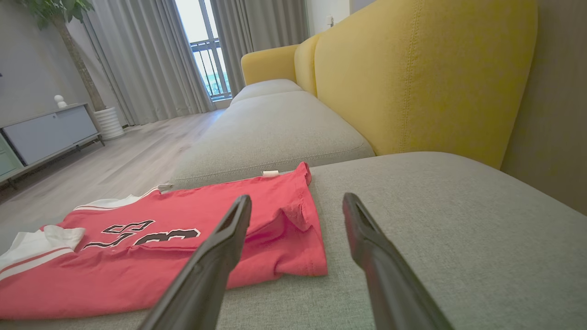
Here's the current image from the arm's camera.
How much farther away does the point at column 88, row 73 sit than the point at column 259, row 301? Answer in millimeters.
2296 millimeters
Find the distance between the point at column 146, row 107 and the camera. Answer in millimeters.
3322 millimeters
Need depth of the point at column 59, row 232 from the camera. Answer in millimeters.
304 millimeters
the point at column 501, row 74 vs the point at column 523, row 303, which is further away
The point at column 501, row 74
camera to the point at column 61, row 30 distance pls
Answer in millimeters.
2230 millimeters
